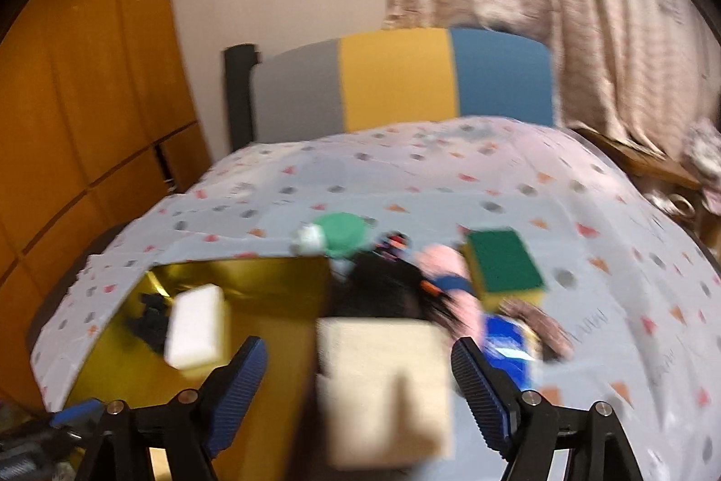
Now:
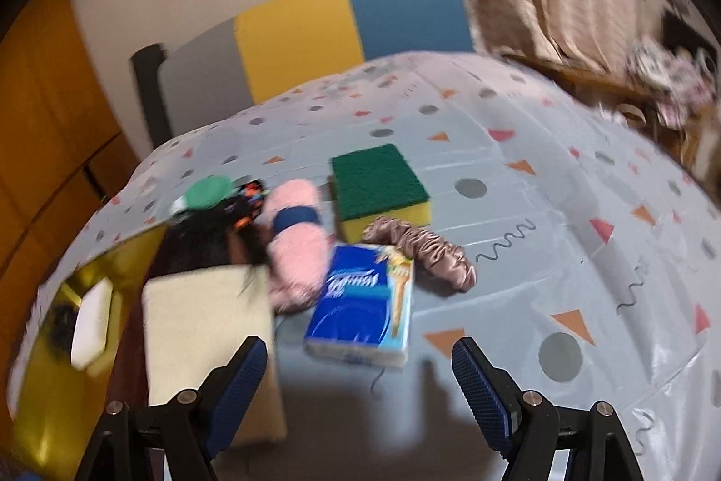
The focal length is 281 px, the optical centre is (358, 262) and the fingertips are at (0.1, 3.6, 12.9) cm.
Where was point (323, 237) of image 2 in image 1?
[480, 308]
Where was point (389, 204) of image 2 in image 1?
[517, 286]
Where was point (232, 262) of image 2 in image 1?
[411, 316]
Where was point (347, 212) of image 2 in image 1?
[488, 286]
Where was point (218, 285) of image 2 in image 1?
[412, 339]
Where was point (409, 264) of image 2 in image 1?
[535, 337]
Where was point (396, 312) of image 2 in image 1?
[531, 371]
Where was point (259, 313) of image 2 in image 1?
[443, 367]
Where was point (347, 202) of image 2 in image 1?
[488, 278]
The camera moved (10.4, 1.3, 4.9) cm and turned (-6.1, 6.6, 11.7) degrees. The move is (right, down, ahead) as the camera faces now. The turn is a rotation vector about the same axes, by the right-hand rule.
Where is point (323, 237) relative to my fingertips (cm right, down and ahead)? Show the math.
Match in image 1: (480, 308)
Lens distortion: too large to triangulate
Estimated depth ≈ 18.4 cm
Right of the camera = (x - centre x) · depth / focal length = (323 - 358) · 18.4 / 281 = -2.3 cm
Down from the camera = (y - centre y) · depth / focal length = (237 - 262) · 18.4 / 281 = -1.6 cm
Offset = (right, down, depth) - fingertips = (-2.3, -1.6, 18.4) - (0.1, 3.6, 12.9) = (-2.4, -5.2, 5.5) cm
Between the fingers? no
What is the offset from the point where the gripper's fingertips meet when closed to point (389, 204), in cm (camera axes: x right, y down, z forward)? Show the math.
Match in image 1: (517, 286)
Lens distortion: too large to triangulate
Estimated depth ≈ 20.2 cm
Right of the camera = (x - centre x) · depth / focal length = (389 - 358) · 20.2 / 281 = 2.2 cm
Down from the camera = (y - centre y) · depth / focal length = (204 - 262) · 20.2 / 281 = -4.2 cm
Offset = (right, down, depth) - fingertips = (2.2, -4.2, 20.2) - (0.1, 3.6, 12.9) = (2.1, -7.8, 7.3) cm
Between the fingers? no
